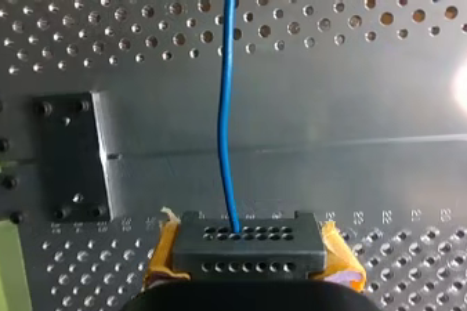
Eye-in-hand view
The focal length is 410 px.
A ruler laid along the black plate at <73, 162> would read about 9.7 cm.
The black plate at <73, 162> appears at a camera distance of 32.1 cm.
